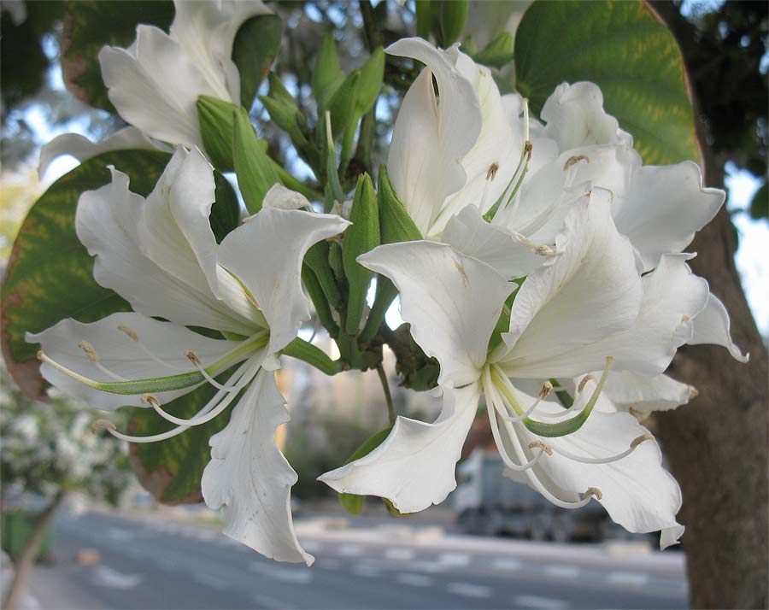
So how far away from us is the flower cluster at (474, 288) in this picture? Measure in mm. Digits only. 322
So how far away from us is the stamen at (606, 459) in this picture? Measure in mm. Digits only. 334
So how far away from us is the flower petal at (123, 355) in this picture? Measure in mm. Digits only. 382
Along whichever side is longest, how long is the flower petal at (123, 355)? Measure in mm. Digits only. 71
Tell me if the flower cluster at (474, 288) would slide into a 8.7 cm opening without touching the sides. No.
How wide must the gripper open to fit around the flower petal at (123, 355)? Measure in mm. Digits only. 30
